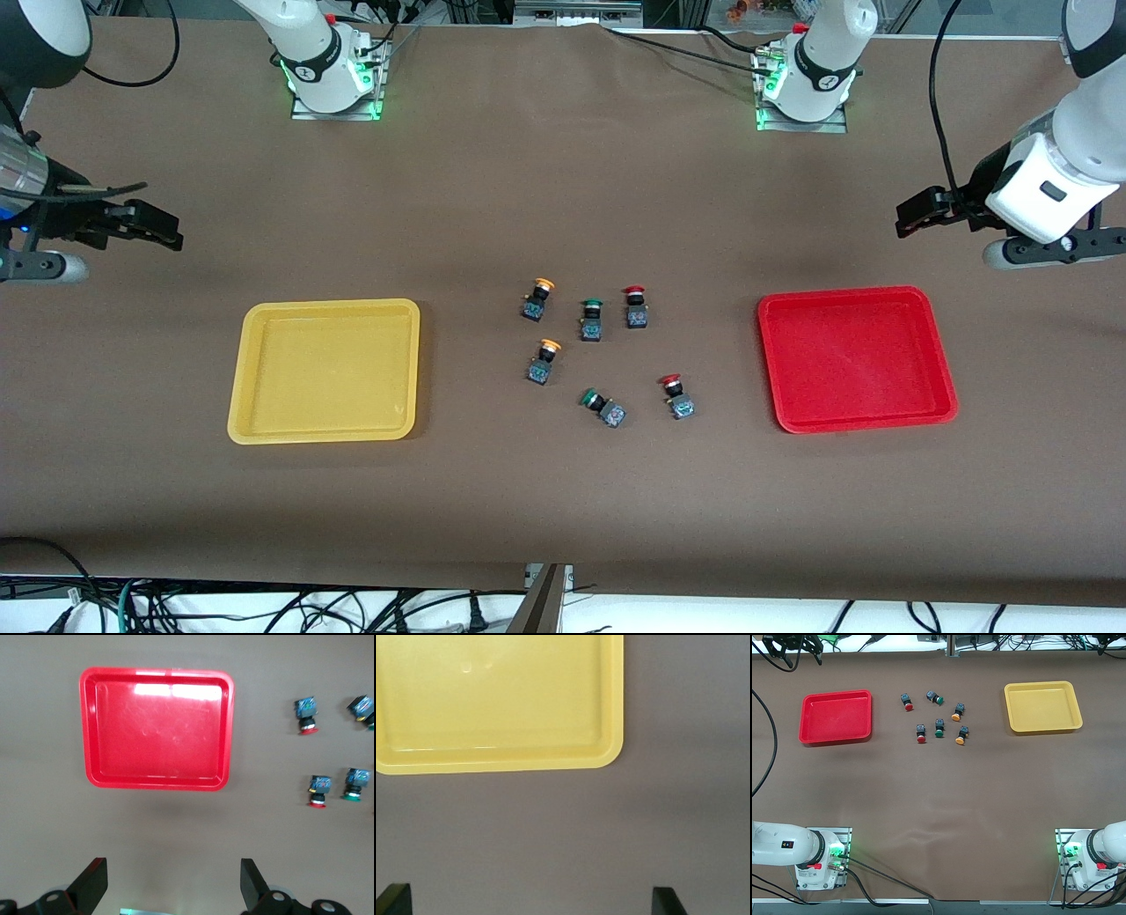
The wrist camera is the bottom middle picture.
What lateral offset separates the yellow tray @ (x=481, y=659) from the gripper's fingertips? I need it in cm.
8.9 cm to the left
With 50 cm more along my pointing direction, would I still be short of the yellow tray @ (x=481, y=659)? Yes or no?
no
